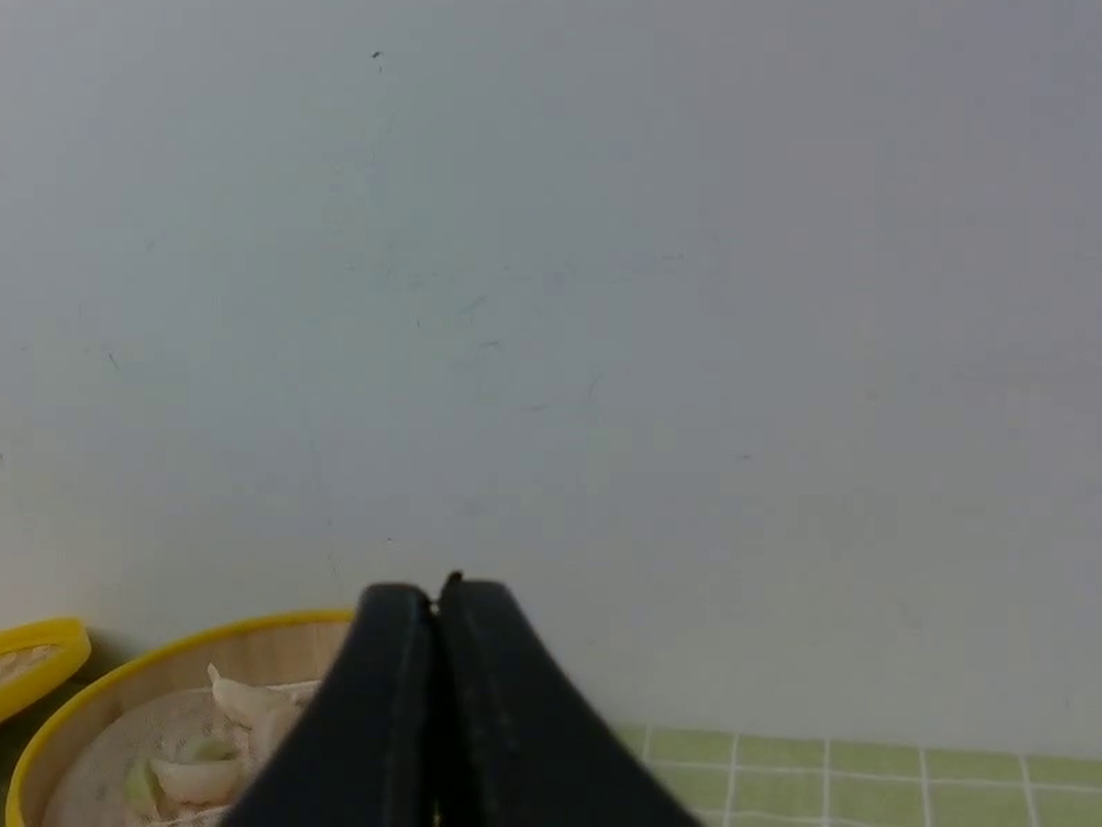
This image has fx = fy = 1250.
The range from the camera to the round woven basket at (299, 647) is 0.763 m.
